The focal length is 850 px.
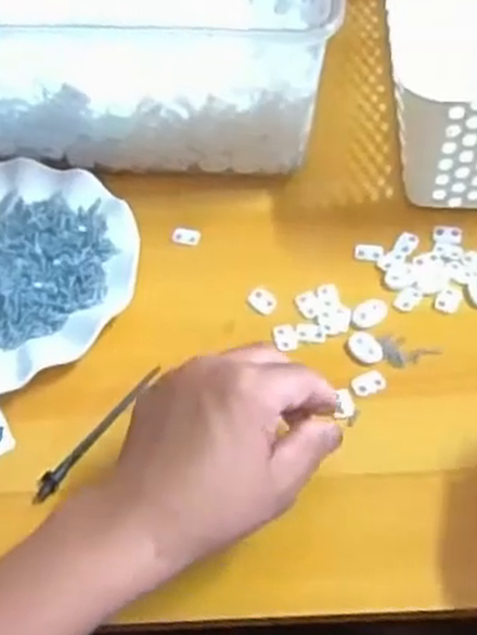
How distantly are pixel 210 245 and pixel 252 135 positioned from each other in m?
0.078

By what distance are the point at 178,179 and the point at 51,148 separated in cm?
9.3

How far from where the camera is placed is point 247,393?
0.384m

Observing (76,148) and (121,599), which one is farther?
(76,148)

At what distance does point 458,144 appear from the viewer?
51.9 centimetres

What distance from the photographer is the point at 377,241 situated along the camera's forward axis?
56.7 centimetres

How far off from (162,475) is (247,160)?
26.9 centimetres

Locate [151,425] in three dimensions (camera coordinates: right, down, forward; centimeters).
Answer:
(-4.1, 5.0, 39.2)

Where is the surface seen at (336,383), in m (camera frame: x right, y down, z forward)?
(0.058, 0.039, 0.508)

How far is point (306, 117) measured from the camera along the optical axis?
21.62 inches

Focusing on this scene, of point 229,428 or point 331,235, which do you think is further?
point 331,235

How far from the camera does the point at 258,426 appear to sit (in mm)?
384

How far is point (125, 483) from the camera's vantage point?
0.379 meters

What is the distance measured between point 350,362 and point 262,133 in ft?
0.535

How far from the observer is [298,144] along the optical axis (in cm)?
56.6

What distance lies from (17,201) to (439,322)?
0.978 feet

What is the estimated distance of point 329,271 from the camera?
1.812ft

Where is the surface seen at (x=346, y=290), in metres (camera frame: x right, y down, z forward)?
(0.069, -0.017, 0.542)

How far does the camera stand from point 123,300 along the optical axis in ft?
1.746
